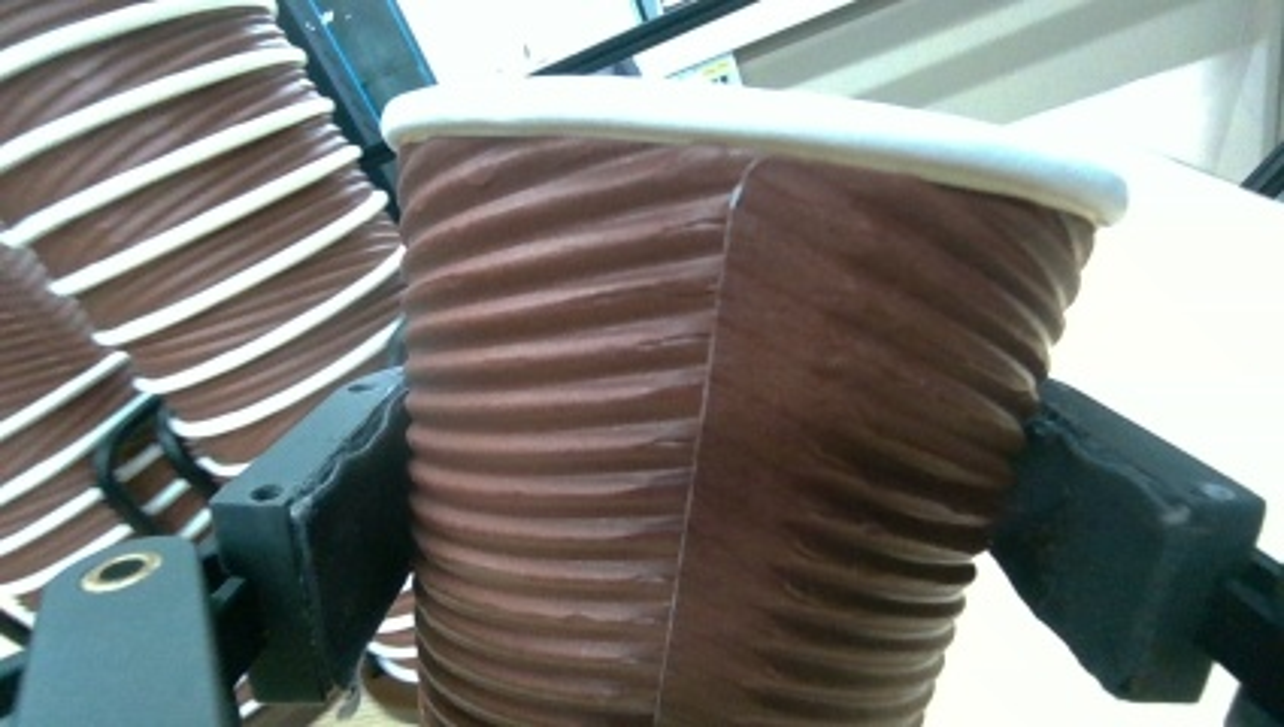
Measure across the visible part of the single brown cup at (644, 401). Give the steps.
True size ≈ 6.8 cm
Endpoints: (410, 401), (1037, 401)
Size in pixels = 1037 − 410 = 627 px
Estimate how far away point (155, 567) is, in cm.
6.0
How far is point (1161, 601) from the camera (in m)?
0.063
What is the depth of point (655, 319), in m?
0.056
